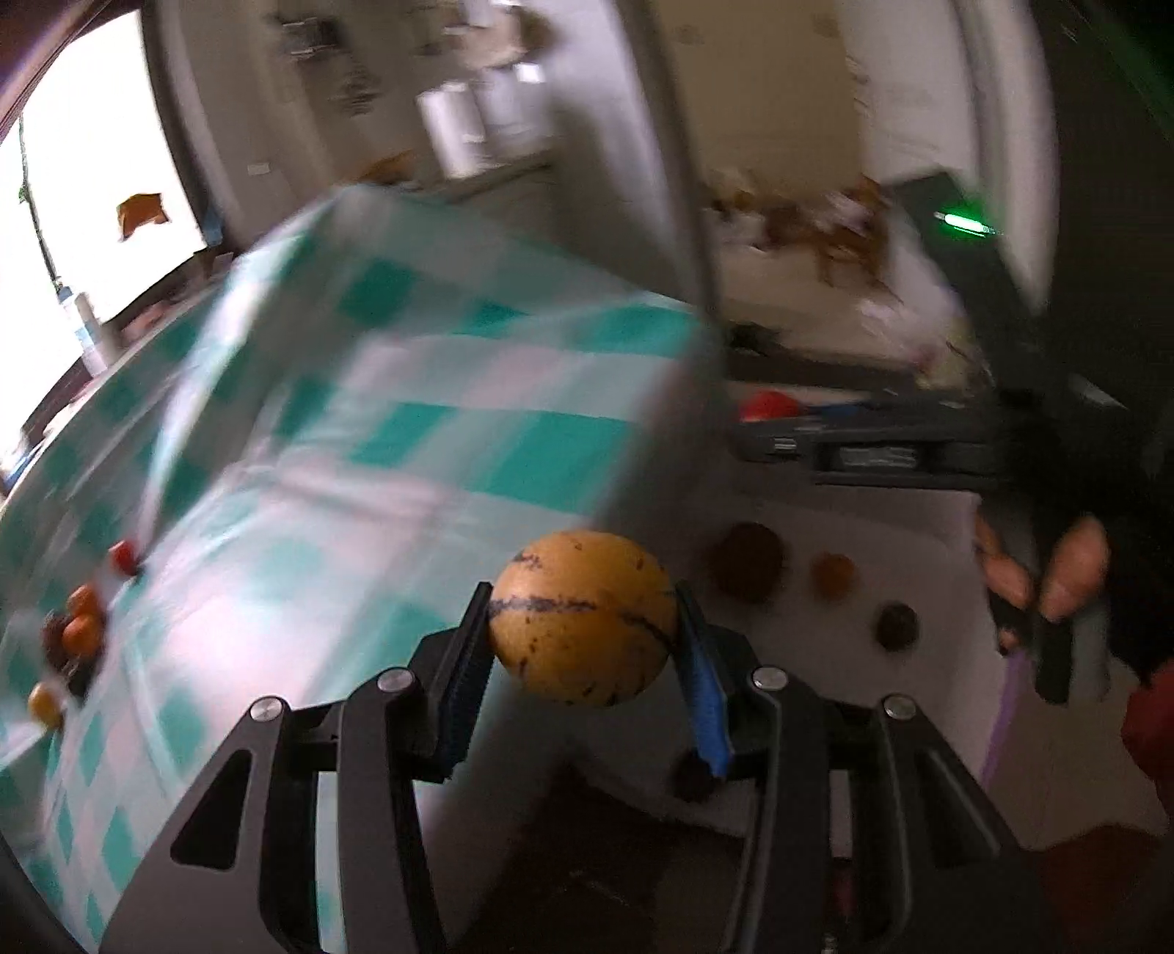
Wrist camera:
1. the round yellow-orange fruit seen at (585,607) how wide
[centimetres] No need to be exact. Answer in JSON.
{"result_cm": 4}
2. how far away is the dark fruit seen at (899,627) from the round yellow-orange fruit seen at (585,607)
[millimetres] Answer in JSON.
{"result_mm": 330}
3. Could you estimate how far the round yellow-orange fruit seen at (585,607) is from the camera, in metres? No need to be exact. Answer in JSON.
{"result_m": 0.09}
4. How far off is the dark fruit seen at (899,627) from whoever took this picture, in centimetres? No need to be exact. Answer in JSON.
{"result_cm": 28}
